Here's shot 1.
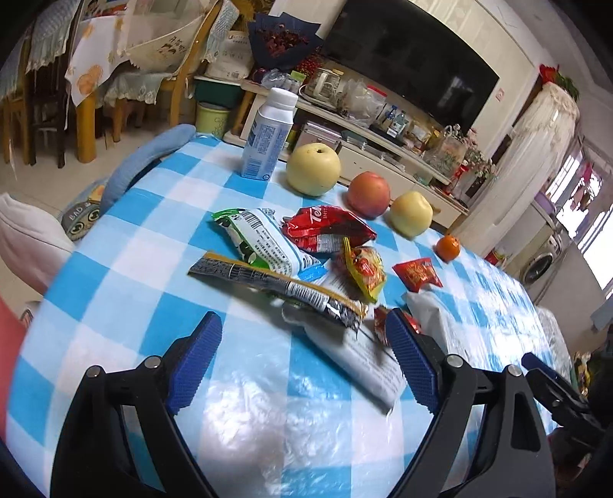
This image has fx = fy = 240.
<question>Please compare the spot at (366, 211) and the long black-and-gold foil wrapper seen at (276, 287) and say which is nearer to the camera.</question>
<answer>The long black-and-gold foil wrapper seen at (276, 287).</answer>
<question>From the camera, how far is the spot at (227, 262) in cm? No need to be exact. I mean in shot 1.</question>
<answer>Approx. 18 centimeters.</answer>
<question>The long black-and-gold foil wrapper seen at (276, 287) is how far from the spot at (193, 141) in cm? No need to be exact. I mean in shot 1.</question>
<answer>Approx. 33 centimeters.</answer>
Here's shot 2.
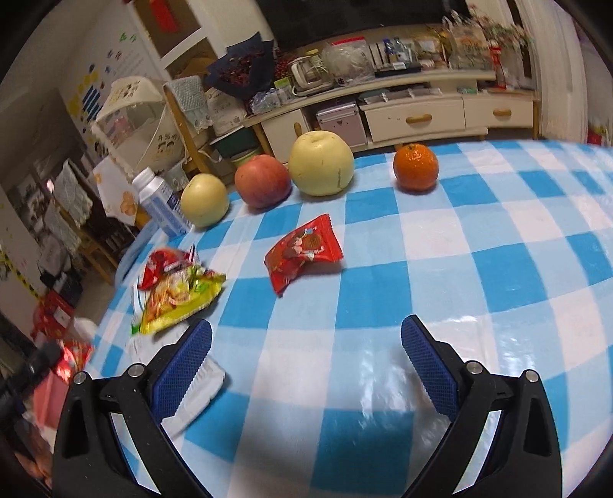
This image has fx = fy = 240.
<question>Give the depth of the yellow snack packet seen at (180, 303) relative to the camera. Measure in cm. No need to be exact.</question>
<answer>Approx. 19 centimeters.</answer>
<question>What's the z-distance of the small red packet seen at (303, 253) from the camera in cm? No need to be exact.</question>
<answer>Approx. 19 centimeters.</answer>
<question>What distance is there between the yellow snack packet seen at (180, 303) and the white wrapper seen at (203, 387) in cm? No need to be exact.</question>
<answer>Approx. 8 centimeters.</answer>
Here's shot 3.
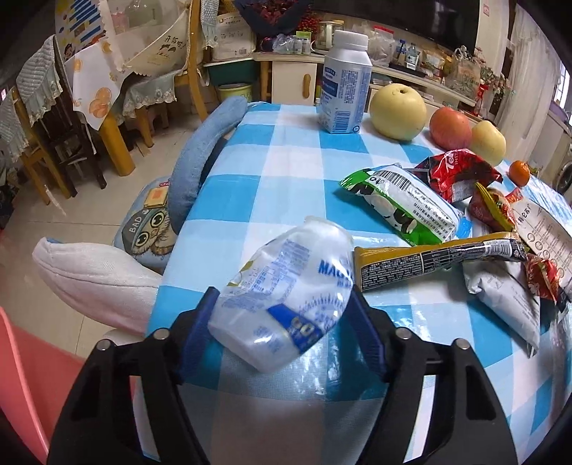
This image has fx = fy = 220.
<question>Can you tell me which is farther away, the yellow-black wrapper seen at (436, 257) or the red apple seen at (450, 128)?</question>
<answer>The red apple.</answer>
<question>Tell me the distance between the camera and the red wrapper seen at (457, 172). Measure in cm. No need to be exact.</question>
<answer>Approx. 15 centimeters.</answer>
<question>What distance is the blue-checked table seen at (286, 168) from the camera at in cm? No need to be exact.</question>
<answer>Approx. 20 centimeters.</answer>
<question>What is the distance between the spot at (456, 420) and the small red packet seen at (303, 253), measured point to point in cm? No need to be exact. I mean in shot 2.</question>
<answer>Approx. 16 centimeters.</answer>
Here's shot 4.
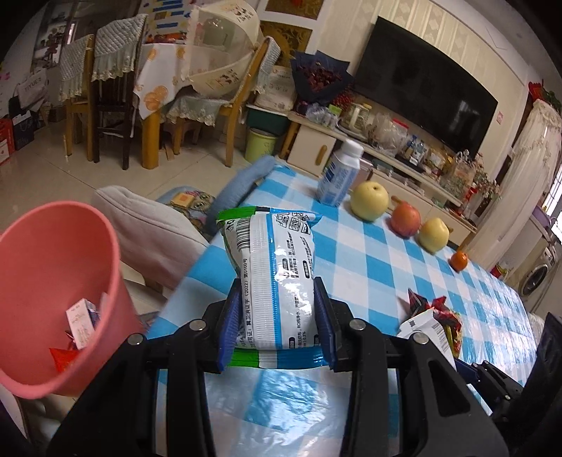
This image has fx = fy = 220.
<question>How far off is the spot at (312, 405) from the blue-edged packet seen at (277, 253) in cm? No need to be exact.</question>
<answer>Approx. 15 centimeters.</answer>
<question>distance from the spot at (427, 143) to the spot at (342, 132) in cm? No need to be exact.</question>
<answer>Approx. 76 centimeters.</answer>
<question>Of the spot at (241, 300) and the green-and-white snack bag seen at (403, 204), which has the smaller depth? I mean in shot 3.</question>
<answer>The spot at (241, 300).</answer>
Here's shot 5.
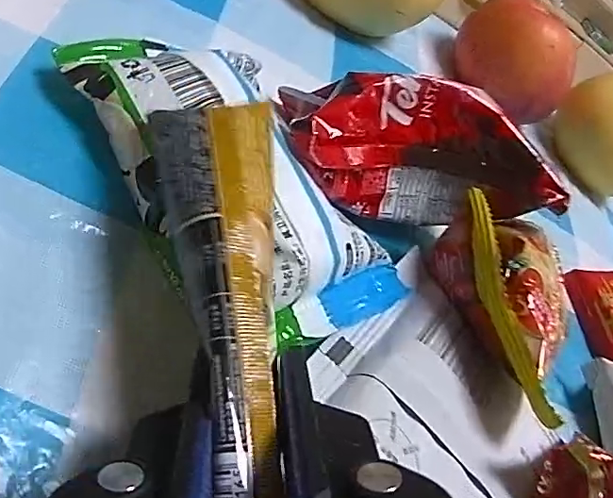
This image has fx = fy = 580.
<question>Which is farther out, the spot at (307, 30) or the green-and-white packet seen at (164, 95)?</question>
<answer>The spot at (307, 30).</answer>
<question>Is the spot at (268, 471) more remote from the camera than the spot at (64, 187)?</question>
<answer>No.</answer>
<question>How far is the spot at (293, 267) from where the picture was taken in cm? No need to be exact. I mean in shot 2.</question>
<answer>Approx. 19 centimeters.</answer>
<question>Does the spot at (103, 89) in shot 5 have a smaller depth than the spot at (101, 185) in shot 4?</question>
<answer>Yes.</answer>
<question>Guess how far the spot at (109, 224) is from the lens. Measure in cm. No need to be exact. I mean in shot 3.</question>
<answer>Approx. 75 centimeters.</answer>
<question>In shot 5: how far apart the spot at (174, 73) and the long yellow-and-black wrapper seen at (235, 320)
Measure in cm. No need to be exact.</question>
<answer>Approx. 8 centimeters.</answer>
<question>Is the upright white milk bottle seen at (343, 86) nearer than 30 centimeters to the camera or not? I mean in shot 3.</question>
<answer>Yes.</answer>
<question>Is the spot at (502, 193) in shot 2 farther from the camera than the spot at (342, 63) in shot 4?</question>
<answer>No.</answer>
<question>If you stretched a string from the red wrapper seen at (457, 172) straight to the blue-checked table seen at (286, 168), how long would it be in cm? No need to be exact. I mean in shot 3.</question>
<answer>Approx. 17 centimeters.</answer>
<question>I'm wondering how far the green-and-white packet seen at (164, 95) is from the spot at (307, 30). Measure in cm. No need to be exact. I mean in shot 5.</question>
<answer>Approx. 13 centimeters.</answer>
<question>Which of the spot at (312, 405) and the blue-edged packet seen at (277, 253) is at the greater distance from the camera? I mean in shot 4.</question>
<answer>The spot at (312, 405).</answer>
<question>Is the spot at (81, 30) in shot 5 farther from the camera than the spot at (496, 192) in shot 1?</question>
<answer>No.</answer>
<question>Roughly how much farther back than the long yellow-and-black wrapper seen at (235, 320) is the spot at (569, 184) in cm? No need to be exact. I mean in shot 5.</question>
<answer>Approx. 23 centimeters.</answer>
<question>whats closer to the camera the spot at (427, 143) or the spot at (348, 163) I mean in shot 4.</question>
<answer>The spot at (348, 163).</answer>
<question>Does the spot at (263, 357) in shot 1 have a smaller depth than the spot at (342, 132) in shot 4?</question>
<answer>Yes.</answer>
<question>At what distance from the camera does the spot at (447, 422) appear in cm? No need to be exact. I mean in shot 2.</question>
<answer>Approx. 9 centimeters.</answer>
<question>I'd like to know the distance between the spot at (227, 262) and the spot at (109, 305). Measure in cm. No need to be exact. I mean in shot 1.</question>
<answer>Approx. 11 centimeters.</answer>
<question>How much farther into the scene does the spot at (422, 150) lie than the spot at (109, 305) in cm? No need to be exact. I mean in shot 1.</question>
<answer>Approx. 125 centimeters.</answer>
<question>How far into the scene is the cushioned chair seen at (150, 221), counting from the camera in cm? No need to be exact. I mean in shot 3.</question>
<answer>Approx. 41 centimeters.</answer>
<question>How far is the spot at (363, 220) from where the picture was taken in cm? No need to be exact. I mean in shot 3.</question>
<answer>Approx. 16 centimeters.</answer>
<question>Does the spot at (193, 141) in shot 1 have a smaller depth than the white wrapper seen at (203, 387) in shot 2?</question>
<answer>No.</answer>
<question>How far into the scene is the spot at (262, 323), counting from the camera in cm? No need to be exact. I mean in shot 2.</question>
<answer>Approx. 19 centimeters.</answer>
